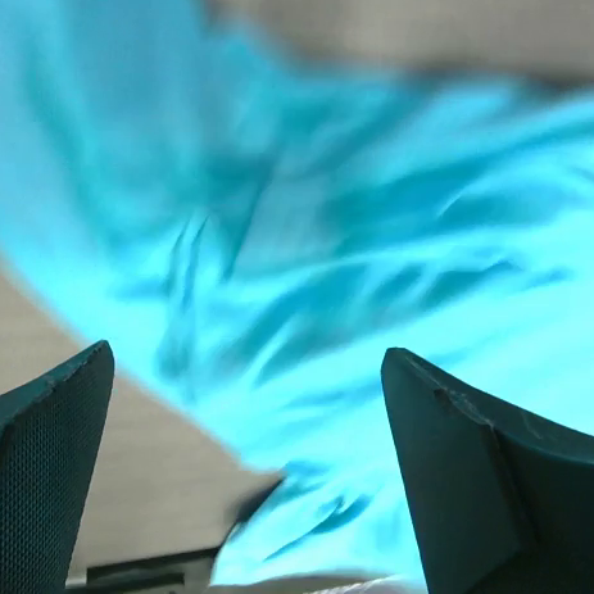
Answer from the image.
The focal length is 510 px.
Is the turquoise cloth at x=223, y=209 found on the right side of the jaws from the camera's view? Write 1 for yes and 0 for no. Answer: 0
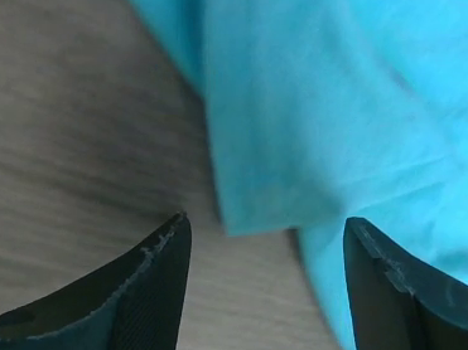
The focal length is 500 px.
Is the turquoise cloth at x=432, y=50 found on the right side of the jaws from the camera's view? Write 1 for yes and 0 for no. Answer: 1
